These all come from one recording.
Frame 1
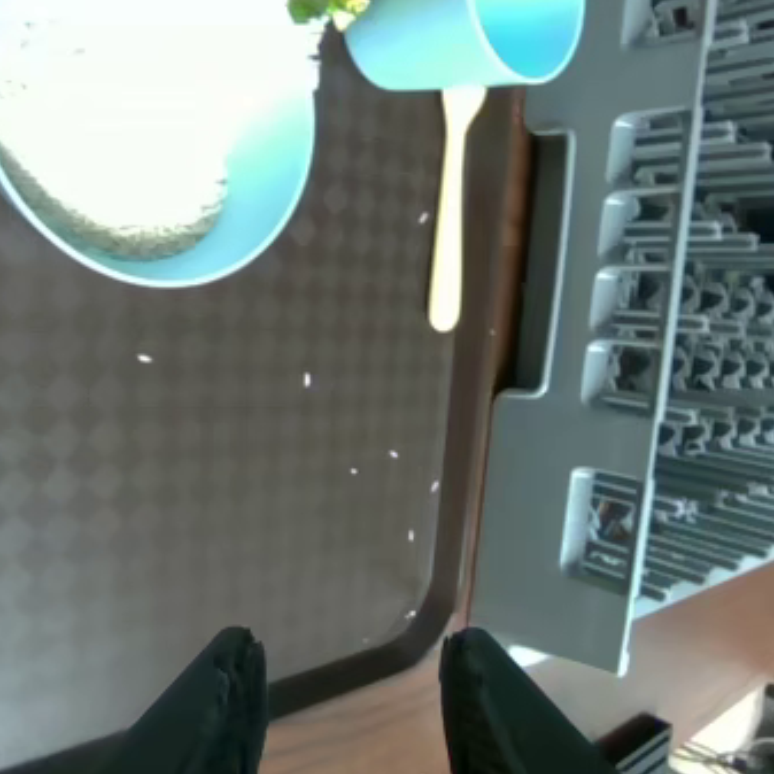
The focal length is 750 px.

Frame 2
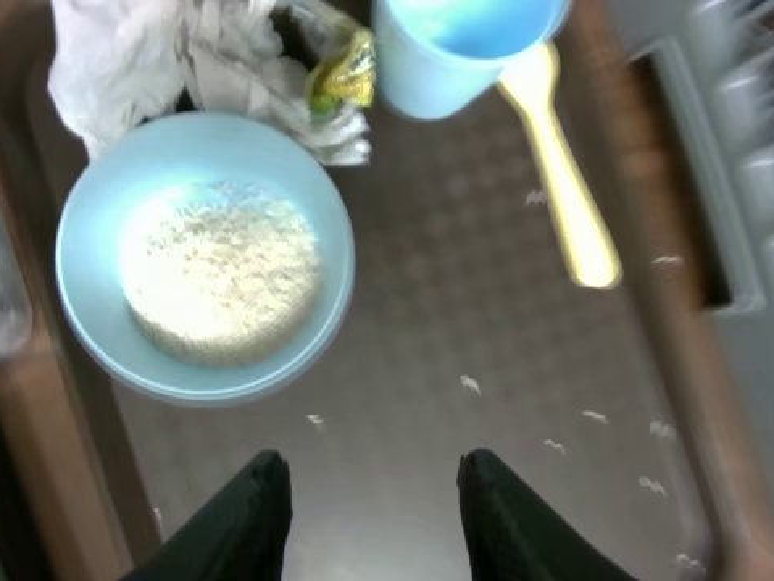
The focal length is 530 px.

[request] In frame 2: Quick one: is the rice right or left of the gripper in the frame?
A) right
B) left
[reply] B
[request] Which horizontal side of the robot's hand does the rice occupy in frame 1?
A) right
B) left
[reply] B
